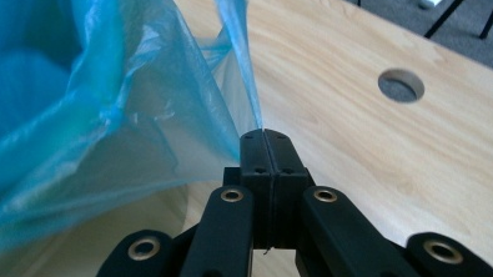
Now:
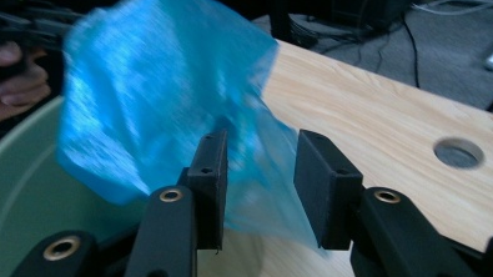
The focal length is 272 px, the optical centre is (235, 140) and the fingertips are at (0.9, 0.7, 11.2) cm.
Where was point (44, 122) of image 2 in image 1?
out of view
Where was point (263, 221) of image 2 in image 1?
[192, 175]
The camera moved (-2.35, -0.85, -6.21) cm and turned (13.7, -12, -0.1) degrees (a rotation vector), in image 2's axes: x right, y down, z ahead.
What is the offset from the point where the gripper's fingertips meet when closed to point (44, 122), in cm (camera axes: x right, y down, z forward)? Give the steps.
Match in image 1: out of view, so can't triangulate
Depth by eye ≈ 24.4 cm
Right of the camera ≈ -17.3 cm
Down from the camera ≈ -1.6 cm
From the fingertips = (right, down, depth) - fingertips = (-17.3, -1.6, 24.4) - (0.9, 0.7, 11.2) = (-18.2, -2.3, 13.2) cm
Between the fingers? no
